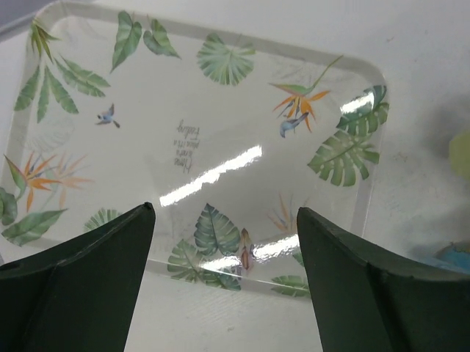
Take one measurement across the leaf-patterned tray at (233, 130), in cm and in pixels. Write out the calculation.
Actual size ≈ 31.2 cm
Opposite edges: (166, 274), (218, 30)
Apparent size = √((218 - 166)² + (274 - 30)²) = 249 px
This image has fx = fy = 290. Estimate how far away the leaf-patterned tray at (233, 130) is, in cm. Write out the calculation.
Distance from the camera = focal length · actual size / apparent size = 290 · 31.2 / 249 = 36.3 cm
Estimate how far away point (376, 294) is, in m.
0.067
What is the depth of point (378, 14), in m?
0.367
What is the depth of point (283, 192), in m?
0.360
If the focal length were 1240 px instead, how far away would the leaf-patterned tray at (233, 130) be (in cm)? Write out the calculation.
Distance from the camera = focal length · actual size / apparent size = 1240 · 31.2 / 249 = 155.4 cm
